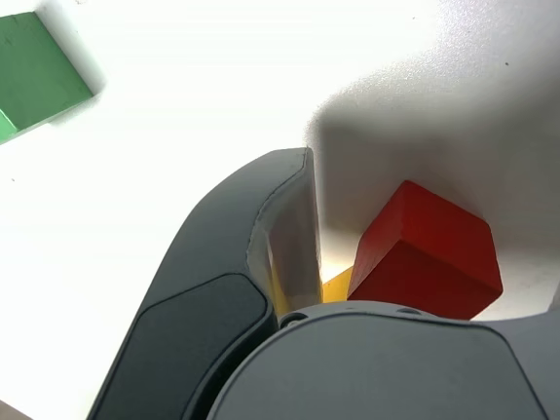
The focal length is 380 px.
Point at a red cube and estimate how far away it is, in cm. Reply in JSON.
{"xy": [425, 258], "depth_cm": 12.8}
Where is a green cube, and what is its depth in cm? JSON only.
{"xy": [42, 84], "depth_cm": 15.6}
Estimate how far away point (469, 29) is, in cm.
12.2
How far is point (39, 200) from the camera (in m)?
0.23
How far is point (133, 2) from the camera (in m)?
0.15
